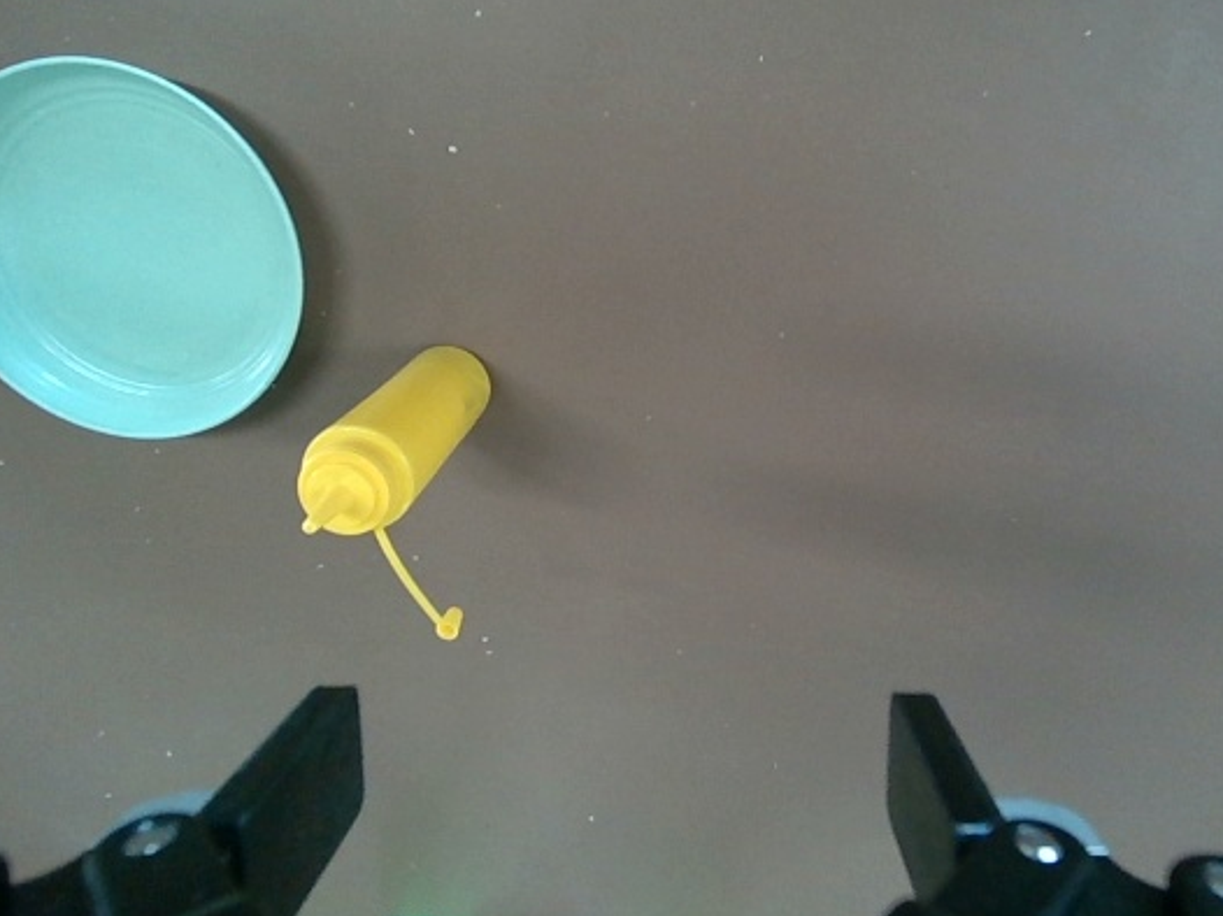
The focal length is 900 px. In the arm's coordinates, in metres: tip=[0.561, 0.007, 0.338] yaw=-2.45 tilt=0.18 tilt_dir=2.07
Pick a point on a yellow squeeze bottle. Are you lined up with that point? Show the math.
Yellow squeeze bottle: at (370, 463)
Where the gripper would land: (687, 316)
Offset right in the picture ≈ -0.124 m
Offset up in the picture ≈ -0.028 m
Picture right, in the arm's axes = (cos(yaw), sin(yaw)) = (cos(-2.45), sin(-2.45)) = (-0.770, -0.638)
Picture up, in the arm's axes = (-sin(yaw), cos(yaw)) = (0.638, -0.770)
Move = offset right × picture right + offset up × picture up = -0.124 × (-0.770, -0.638) + (-0.028) × (0.638, -0.770) = (0.078, 0.101) m
New position = tip + move = (0.561, 0.007) + (0.078, 0.101) = (0.639, 0.108) m
Length of the move = √(0.078² + 0.101²) = 0.128 m
Lined up (within 0.02 m)? 0.128 ≥ 0.02, so no
